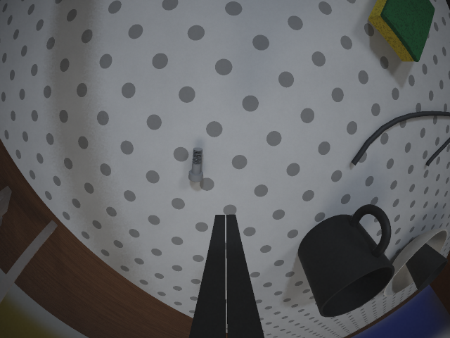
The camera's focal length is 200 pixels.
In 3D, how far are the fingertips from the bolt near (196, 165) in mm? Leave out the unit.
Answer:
74
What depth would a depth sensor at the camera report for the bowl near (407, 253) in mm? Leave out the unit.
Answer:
214
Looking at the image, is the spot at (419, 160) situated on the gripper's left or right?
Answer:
right
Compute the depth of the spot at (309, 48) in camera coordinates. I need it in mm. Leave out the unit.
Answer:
134
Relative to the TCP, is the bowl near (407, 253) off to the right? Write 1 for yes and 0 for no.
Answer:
1
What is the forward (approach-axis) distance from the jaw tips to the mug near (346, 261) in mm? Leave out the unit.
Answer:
18
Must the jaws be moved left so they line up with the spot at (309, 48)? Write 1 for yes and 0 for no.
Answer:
0
